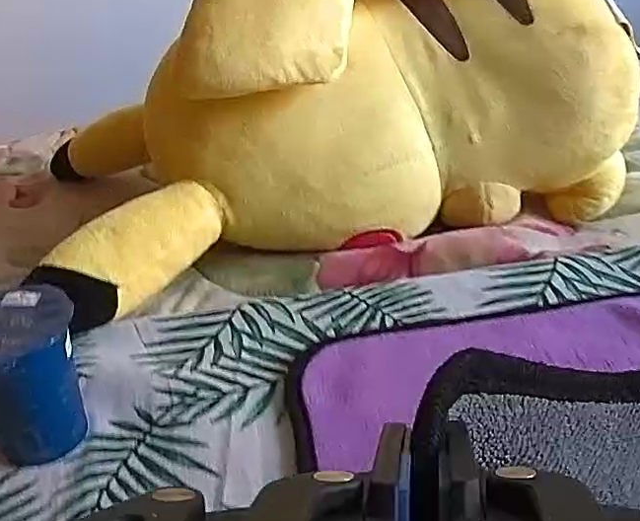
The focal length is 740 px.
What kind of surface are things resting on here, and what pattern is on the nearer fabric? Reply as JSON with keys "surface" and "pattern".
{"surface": "fabric-covered surface, possibly a bed", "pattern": "green leaves on white"}
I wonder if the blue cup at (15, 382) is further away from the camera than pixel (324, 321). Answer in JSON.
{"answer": false}
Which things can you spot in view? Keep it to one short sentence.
I can see a big yellow plush toy, a blue cup, a leaf-patterned cloth, purple and grey cloths with black edges, and part of a black gripper.
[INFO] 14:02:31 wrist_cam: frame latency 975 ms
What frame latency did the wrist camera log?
975 ms
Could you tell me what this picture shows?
A large yellow plush toy lies on floral fabric behind a leaf-print cloth, with a blue cup at the left and dark-edged purple and grey cloths near a black gripper.
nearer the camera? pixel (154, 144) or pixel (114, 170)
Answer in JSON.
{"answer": "pixel (154, 144)"}
